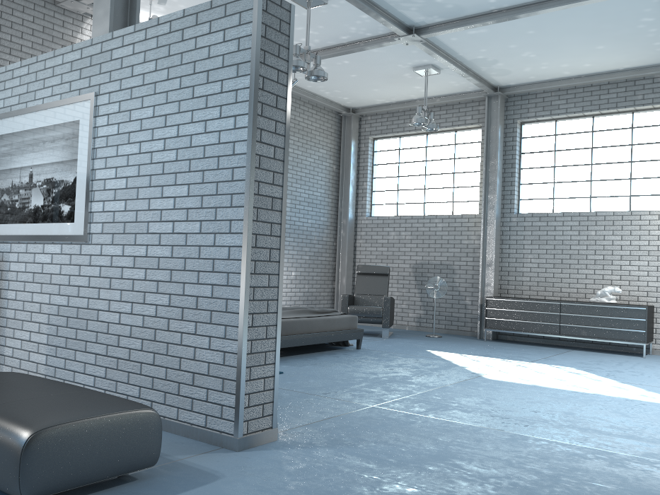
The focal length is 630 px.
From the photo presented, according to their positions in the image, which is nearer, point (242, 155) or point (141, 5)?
point (242, 155)

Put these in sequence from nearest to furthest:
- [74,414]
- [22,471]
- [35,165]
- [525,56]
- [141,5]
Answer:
1. [22,471]
2. [74,414]
3. [35,165]
4. [141,5]
5. [525,56]

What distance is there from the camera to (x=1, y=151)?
16.2 feet

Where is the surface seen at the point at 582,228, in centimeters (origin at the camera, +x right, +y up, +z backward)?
(376, 29, -935)

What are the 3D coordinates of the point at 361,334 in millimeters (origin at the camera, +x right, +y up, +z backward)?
(391, -1090, -7876)

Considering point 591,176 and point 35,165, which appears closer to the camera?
point 35,165

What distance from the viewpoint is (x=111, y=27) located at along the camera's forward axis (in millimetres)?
4268

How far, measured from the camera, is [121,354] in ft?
12.9

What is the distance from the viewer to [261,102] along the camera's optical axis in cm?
343

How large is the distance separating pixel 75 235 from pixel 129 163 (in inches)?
27.7

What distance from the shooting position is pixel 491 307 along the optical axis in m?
9.57

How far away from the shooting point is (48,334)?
14.6 ft

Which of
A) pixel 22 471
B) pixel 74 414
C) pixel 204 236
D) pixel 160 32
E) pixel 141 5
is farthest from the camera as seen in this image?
pixel 141 5

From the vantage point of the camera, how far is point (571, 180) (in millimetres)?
9683

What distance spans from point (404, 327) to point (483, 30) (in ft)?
17.3

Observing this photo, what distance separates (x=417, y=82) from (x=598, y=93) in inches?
106

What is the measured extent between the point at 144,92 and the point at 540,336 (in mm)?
7551

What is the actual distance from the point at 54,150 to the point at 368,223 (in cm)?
759

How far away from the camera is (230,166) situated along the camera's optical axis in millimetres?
3453

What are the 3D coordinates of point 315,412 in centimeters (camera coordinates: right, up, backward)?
(-10, -113, -429)

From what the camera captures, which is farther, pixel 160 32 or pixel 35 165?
pixel 35 165

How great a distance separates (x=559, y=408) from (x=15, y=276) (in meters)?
4.26

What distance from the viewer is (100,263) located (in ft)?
13.5
